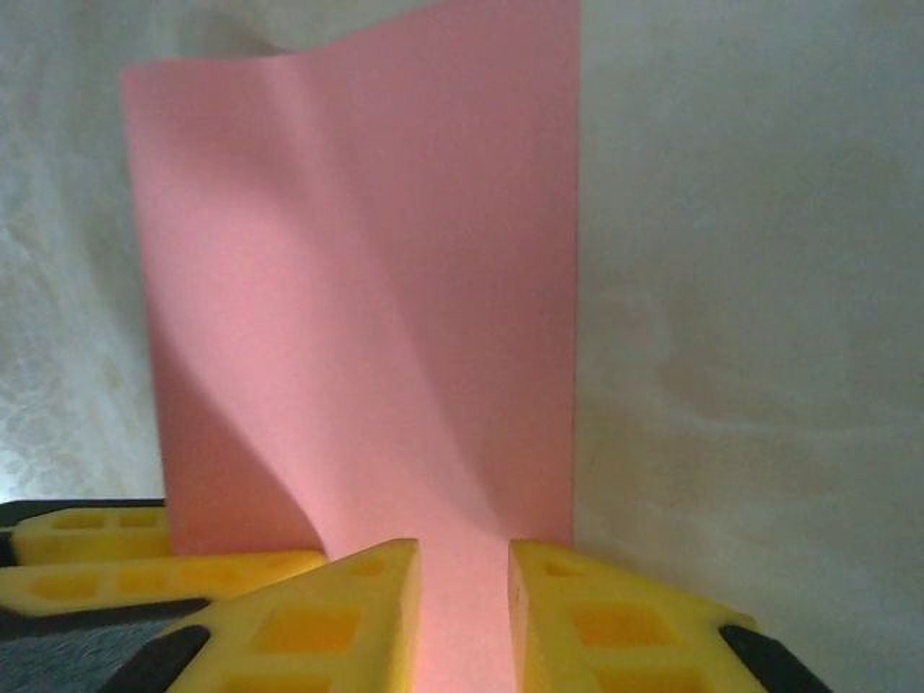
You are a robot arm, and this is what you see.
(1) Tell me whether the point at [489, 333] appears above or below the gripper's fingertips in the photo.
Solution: In the photo, the point at [489, 333] is above the gripper's fingertips.
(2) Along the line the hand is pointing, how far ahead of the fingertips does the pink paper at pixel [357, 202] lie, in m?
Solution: 0.034 meters in the pointing direction.
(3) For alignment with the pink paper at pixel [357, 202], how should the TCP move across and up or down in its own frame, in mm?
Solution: Move the gripper 19 millimeters to the left and 52 millimeters up.
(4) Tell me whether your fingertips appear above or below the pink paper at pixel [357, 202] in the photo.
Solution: The fingertips appear below the pink paper at pixel [357, 202] in the photo.
